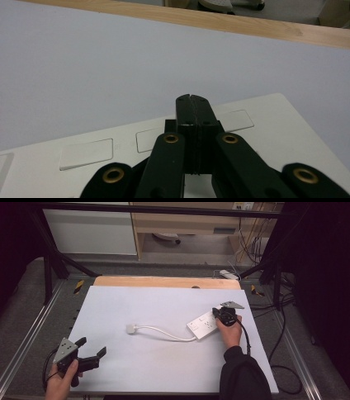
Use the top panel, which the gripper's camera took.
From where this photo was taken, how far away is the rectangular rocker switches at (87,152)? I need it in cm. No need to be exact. around 10 centimetres
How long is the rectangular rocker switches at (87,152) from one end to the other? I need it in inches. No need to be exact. around 1 inch
